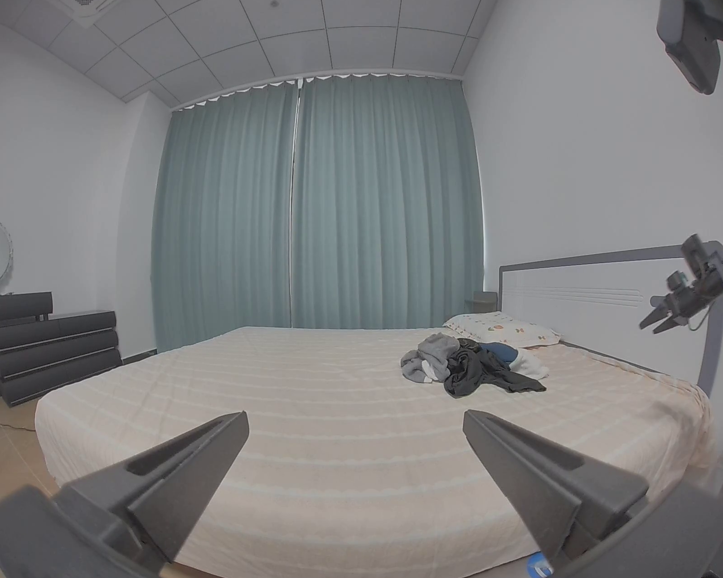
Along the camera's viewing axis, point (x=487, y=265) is 1.899 m out.
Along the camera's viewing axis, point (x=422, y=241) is 1.957 m out.
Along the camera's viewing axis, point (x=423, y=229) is 1.955 m out.
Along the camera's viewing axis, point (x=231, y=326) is 1.967 m out.
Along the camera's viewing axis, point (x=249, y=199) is 1.952 m out.
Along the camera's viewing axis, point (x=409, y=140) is 1.941 m out.
